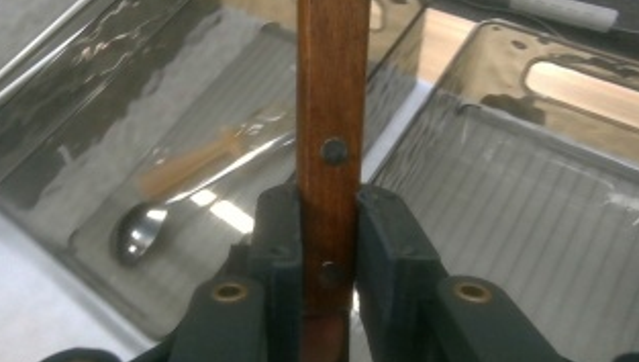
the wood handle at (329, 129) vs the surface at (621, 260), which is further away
The surface at (621, 260).
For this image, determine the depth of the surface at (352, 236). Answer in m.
About 0.088 meters.
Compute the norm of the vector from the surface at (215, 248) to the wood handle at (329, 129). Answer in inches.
About 9.1 inches.
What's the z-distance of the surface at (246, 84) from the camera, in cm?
About 36.8 centimeters.
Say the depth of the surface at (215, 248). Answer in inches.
About 11.7 inches.
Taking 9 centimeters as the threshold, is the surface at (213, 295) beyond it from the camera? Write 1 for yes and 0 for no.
0
